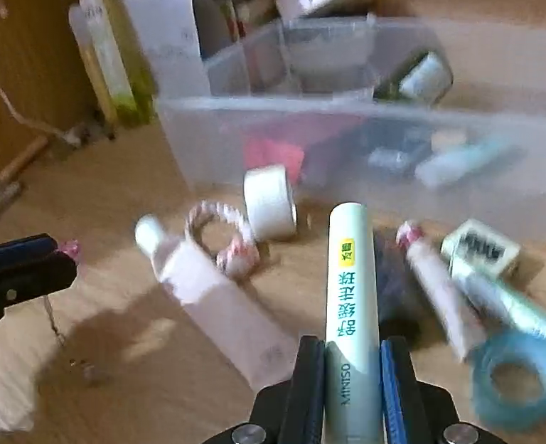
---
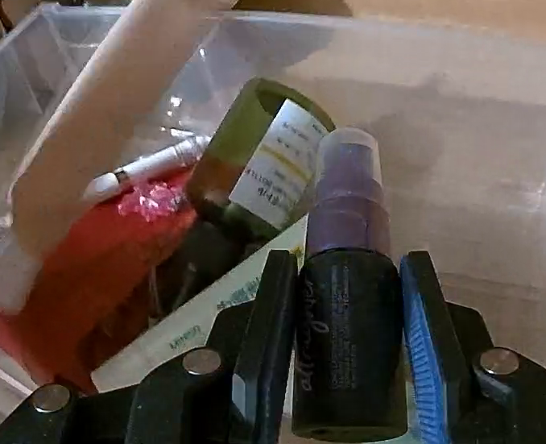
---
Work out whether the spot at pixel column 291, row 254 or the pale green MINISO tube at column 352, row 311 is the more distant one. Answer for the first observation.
The spot at pixel column 291, row 254 is the farther one.
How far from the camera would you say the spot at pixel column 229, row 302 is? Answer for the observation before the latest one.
0.220 meters from the camera.
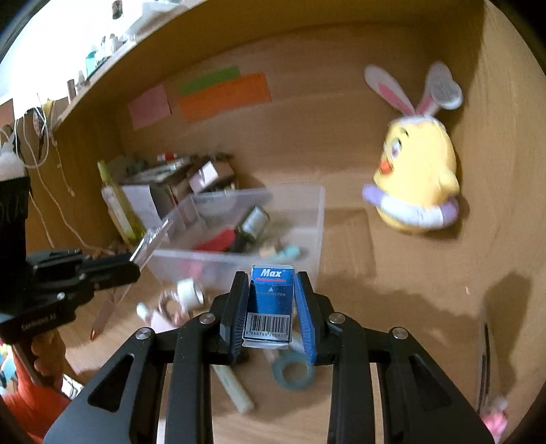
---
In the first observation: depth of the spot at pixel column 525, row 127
I'd estimate 0.168 meters.
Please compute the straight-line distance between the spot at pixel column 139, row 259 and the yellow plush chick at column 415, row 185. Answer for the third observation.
Around 0.313 meters.
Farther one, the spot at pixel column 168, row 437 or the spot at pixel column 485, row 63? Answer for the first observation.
The spot at pixel column 485, row 63, it's more distant.
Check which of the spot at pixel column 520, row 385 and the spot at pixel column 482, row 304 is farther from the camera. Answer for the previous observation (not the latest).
The spot at pixel column 482, row 304 is the farther one.
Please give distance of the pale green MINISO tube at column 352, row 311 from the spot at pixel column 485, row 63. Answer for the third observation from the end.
Around 0.270 meters, point to point.
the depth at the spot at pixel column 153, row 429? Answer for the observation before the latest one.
The spot at pixel column 153, row 429 sits about 0.070 meters away.
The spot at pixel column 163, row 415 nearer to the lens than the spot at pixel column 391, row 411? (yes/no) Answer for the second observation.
yes
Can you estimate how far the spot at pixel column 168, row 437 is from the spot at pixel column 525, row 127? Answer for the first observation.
Just about 0.213 meters.
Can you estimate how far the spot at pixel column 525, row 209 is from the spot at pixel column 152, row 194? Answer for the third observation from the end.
Close to 0.271 meters.
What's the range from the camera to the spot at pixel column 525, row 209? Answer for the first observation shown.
Roughly 0.197 meters from the viewpoint.
